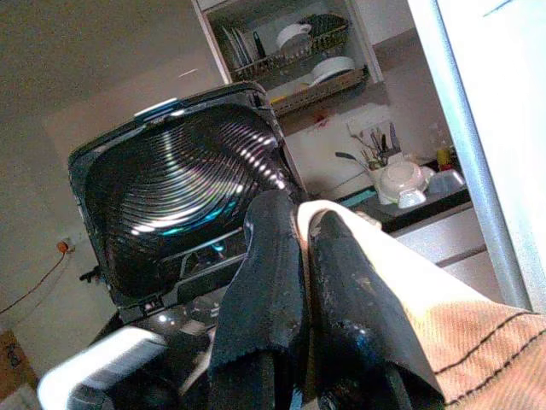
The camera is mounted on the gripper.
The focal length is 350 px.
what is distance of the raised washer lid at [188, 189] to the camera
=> roughly 717 millimetres
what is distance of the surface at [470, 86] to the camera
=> roughly 270 millimetres
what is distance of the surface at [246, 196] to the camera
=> roughly 712 millimetres
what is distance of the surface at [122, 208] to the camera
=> roughly 735 millimetres
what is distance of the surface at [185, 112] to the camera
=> roughly 704 millimetres
